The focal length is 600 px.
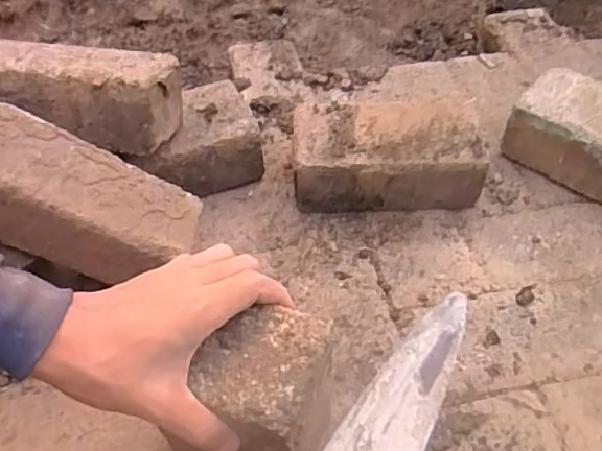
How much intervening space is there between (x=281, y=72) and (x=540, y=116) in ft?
1.246

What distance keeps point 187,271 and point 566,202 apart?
0.542 metres

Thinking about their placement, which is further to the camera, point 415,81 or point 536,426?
point 415,81

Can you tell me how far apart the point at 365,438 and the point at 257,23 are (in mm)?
1001

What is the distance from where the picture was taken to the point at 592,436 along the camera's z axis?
1.731ft

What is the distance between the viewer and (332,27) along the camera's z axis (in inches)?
45.44

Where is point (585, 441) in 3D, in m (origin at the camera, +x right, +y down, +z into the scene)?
(0.252, 0.192, 0.525)

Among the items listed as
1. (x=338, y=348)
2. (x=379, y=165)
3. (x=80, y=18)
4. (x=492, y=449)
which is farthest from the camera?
(x=80, y=18)

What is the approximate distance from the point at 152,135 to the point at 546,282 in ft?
1.440

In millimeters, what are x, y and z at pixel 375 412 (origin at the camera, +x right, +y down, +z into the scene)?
(35, 88, 275)

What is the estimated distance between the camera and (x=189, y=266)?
0.355m

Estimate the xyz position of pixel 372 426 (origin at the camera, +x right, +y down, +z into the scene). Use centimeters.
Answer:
(3.3, 9.3, 27.2)

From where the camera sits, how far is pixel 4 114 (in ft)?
1.635

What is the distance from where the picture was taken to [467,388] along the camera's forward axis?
1.843ft

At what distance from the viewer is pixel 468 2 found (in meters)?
1.200

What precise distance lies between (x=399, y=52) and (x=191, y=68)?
1.218 ft

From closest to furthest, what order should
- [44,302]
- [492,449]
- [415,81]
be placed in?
[44,302] < [492,449] < [415,81]

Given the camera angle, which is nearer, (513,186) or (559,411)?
(559,411)

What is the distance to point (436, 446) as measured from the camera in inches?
20.55

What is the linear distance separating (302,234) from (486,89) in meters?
0.389

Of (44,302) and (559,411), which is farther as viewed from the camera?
(559,411)

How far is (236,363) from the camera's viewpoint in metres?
0.337

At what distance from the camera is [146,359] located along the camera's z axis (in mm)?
306
